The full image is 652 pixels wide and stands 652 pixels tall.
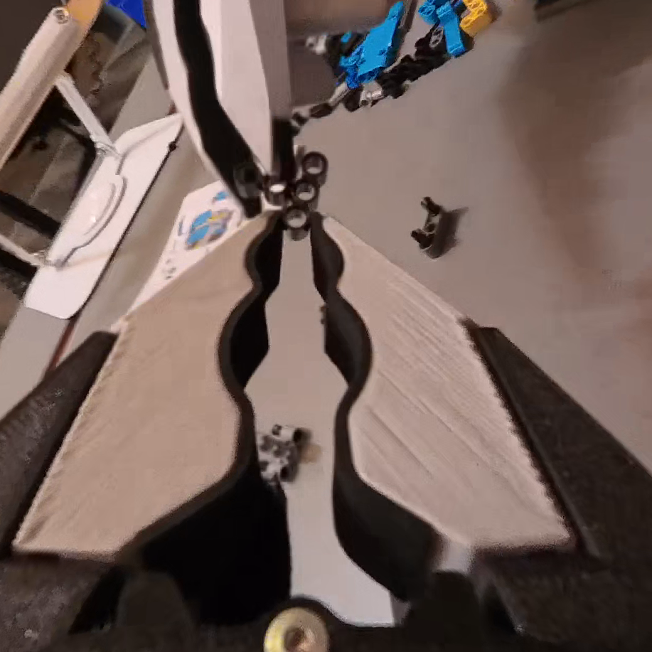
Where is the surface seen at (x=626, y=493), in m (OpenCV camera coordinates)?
(0.036, 0.020, 0.073)

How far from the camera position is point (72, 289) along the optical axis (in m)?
0.519

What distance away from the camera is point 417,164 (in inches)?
11.17

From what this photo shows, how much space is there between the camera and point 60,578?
0.062m

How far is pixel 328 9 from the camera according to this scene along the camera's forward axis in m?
0.156

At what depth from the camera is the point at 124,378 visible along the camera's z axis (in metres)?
0.085

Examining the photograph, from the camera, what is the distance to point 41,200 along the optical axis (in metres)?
3.372

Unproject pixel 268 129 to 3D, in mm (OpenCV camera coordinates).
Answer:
(-15, -51, 141)

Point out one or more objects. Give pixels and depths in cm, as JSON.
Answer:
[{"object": "grey table", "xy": [621, 180], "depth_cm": 20.7}]

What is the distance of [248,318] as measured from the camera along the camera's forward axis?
0.101 metres

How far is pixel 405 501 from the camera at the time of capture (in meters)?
0.071
